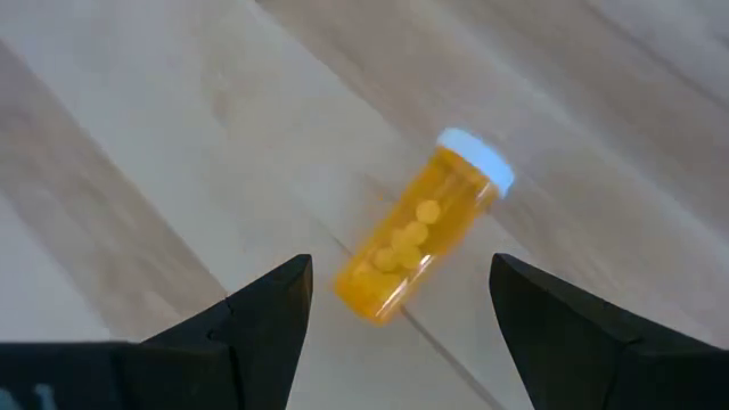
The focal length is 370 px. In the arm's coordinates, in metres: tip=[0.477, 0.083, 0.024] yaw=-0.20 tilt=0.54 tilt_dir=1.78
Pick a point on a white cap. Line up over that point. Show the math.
White cap: pixel (457, 140)
Where the gripper would land: (408, 268)
Offset right in the picture ~ 0.016 m
Offset up in the picture ~ 0.038 m
Picture right, in the arm's axes = (cos(yaw), sin(yaw)) = (cos(-0.20), sin(-0.20)) = (0.980, -0.199)
Picture up, in the arm's axes = (-sin(yaw), cos(yaw)) = (0.199, 0.980)
Move = offset right * picture right + offset up * picture up = 0.016 * (0.980, -0.199) + 0.038 * (0.199, 0.980) = (0.023, 0.034) m
New position = tip + move = (0.477, 0.083) + (0.023, 0.034) = (0.500, 0.117) m
Length of the move = sqrt(0.023**2 + 0.034**2) = 0.041 m
Lined up already (within 0.02 m)? 0.041 >= 0.02, so no
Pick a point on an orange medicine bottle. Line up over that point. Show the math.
Orange medicine bottle: pixel (464, 180)
Where the gripper would land: (408, 268)
Offset right in the picture ~ 0.017 m
Offset up in the picture ~ 0.027 m
Picture right, in the arm's axes = (cos(yaw), sin(yaw)) = (cos(-0.20), sin(-0.20)) = (0.980, -0.199)
Picture up, in the arm's axes = (-sin(yaw), cos(yaw)) = (0.199, 0.980)
Move = offset right * picture right + offset up * picture up = 0.017 * (0.980, -0.199) + 0.027 * (0.199, 0.980) = (0.022, 0.023) m
New position = tip + move = (0.477, 0.083) + (0.022, 0.023) = (0.499, 0.106) m
Length of the move = sqrt(0.022**2 + 0.023**2) = 0.032 m
Lined up already (within 0.02 m)? 0.032 >= 0.02, so no
